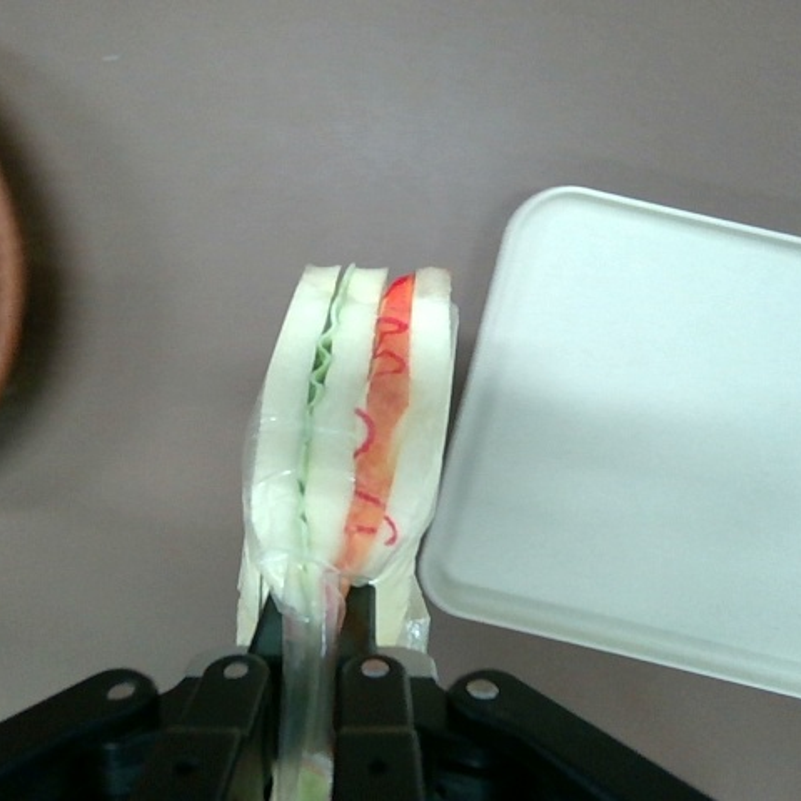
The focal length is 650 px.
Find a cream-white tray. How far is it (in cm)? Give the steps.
Location: (703, 434)
Opposite edges: (656, 662), (761, 229)
Size in the image = √((761 - 656)² + (662 - 229)²) = 446 px
Actual size ≈ 27.1 cm
Depth = focal length · actual size / size in the image = 650 · 27.1 / 446 = 39.5 cm
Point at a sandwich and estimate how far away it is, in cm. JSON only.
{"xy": [354, 443], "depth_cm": 18.7}
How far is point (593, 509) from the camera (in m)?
0.396
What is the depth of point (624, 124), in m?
0.348
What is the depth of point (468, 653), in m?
0.427
